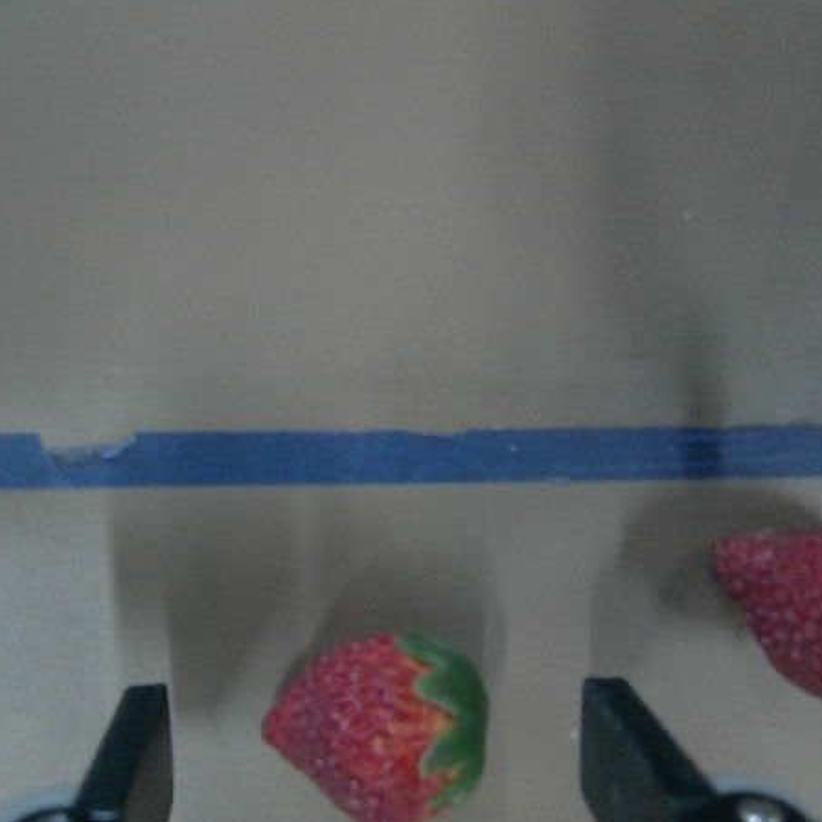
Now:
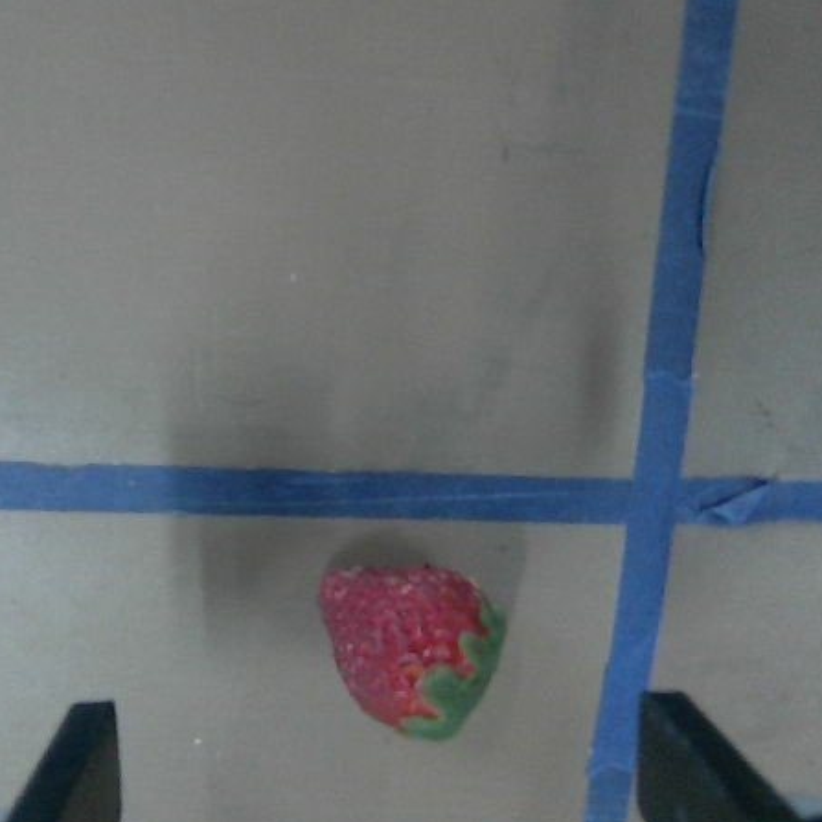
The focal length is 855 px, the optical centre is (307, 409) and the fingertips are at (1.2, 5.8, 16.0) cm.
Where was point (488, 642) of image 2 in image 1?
out of view
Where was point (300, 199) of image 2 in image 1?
[694, 128]
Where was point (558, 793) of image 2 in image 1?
out of view
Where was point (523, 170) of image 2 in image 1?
out of view
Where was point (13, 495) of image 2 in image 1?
[388, 467]
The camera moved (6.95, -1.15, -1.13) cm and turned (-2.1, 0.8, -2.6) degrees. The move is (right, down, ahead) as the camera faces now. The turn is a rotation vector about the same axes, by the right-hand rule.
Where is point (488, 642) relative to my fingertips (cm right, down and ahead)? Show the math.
In image 1: out of view, so can't triangulate
Depth by eye ≈ 15.3 cm
Right of the camera = (x − centre x) × depth ÷ focal length = (488 − 307) × 15.3 ÷ 855 = 3.2 cm
Down from the camera = (y − centre y) × depth ÷ focal length = (642 − 409) × 15.3 ÷ 855 = 4.2 cm
Offset = (right, down, depth) − fingertips = (3.2, 4.2, 15.3) − (1.2, 5.8, 16.0) = (2.0, -1.6, -0.7) cm
Is that point where the fingertips would close? maybe
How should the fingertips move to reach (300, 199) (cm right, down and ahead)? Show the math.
In image 1: (694, 128)
Lens distortion: small
Without the rotation = (694, 128) rotated by (2.1, -0.8, 2.6) degrees = (698, 113)
Parallax in x = 698 − 300 = 398 px
Pixels from centre = 698 − 307 = 391 px
Depth = (focal length × move right − pixels from centre × move ahead) ÷ parallax = (855 × 6.95 − 391 × (-1.13)) ÷ 398 = (5942.25 − (-441.83)) ÷ 398 = 6384.08 ÷ 398 = 16.0 cm
Right of the camera = (x − centre x) × depth ÷ focal length = (300 − 307) × 16.0 ÷ 855 = -0.1 cm
Down from the camera = (y − centre y) × depth ÷ focal length = (199 − 409) × 16.0 ÷ 855 = -3.9 cm
Offset = (right, down, depth) − fingertips = (-0.1, -3.9, 16.0) − (1.2, 5.8, 16.0) = (-1.3, -9.7, 0.0) cm
Is that point where the fingertips would close? no
